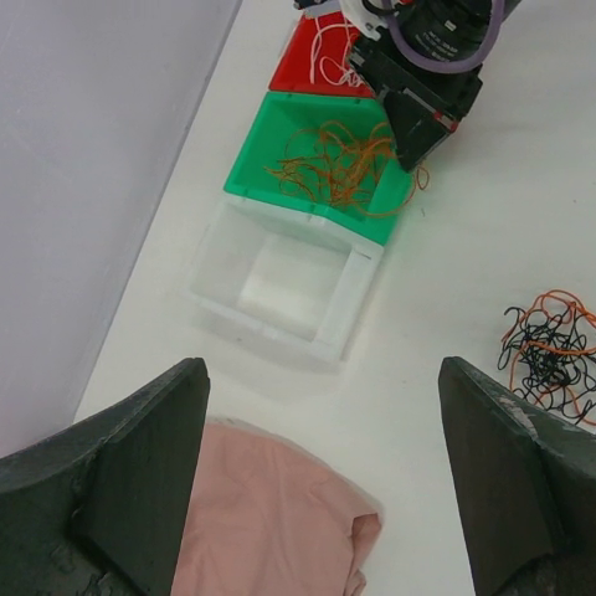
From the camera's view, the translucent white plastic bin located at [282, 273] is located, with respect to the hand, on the left.
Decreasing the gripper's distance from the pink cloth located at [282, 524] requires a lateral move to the left.
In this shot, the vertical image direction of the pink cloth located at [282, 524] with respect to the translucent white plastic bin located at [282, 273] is down.
